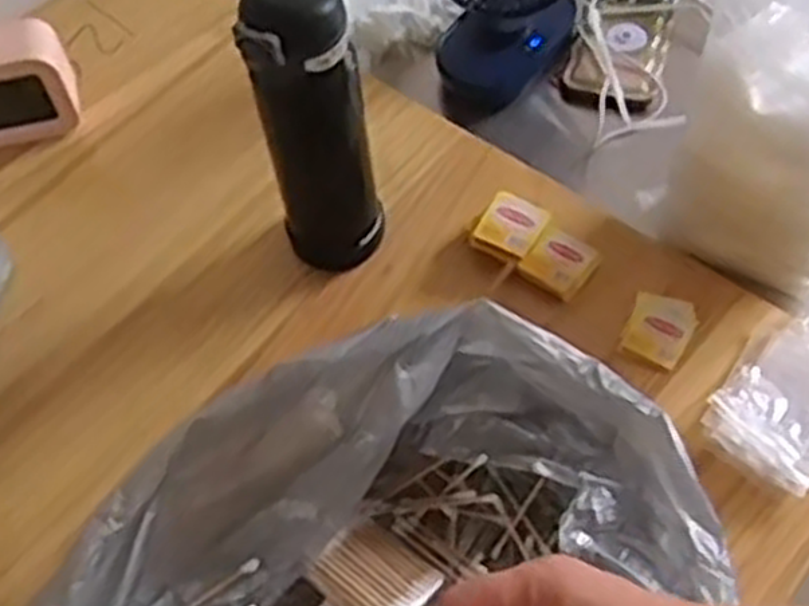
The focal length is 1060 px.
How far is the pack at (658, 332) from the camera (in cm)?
71.2
